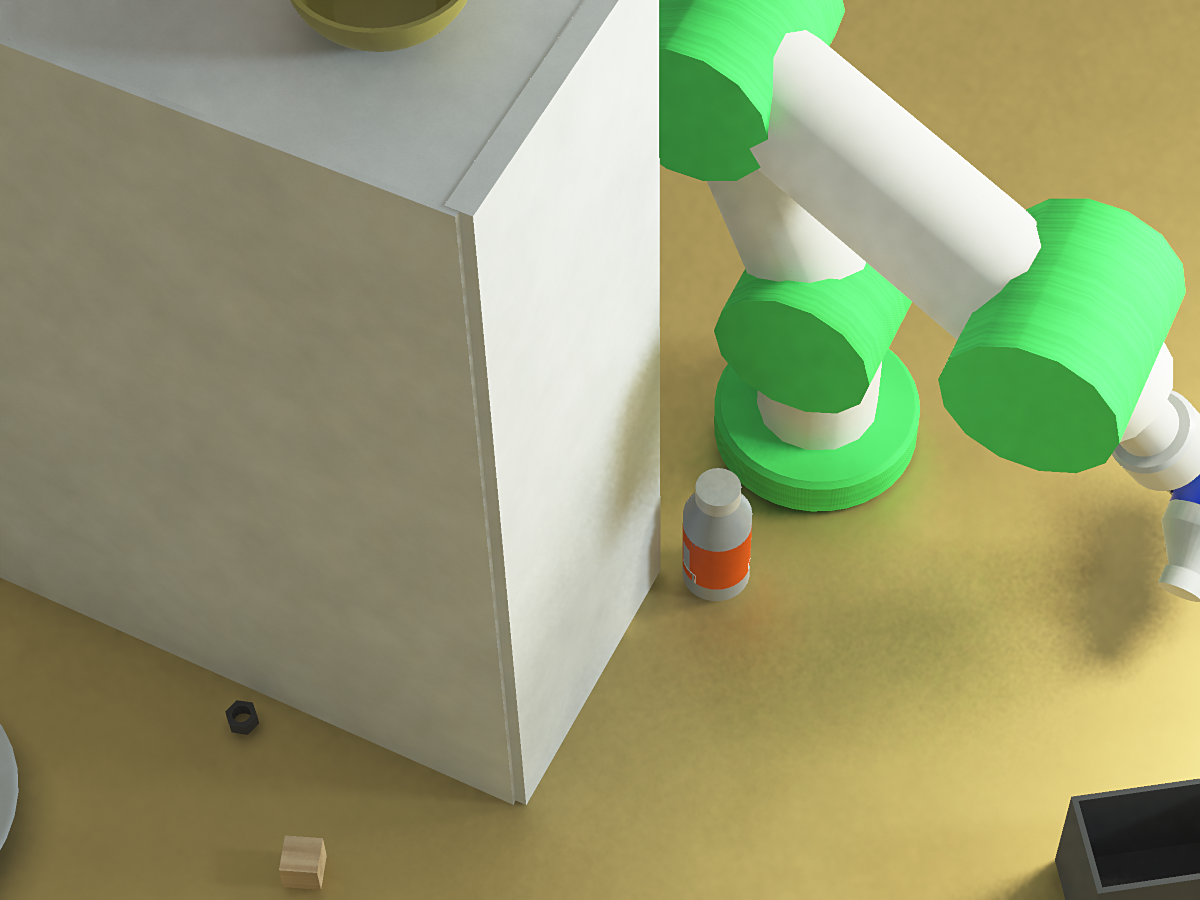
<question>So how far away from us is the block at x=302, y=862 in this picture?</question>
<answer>1.74 m</answer>
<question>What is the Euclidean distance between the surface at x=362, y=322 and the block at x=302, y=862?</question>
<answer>0.47 m</answer>
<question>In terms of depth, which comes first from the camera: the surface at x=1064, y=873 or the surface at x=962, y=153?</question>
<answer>The surface at x=1064, y=873</answer>
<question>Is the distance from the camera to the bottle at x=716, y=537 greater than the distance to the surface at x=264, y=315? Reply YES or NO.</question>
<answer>YES</answer>
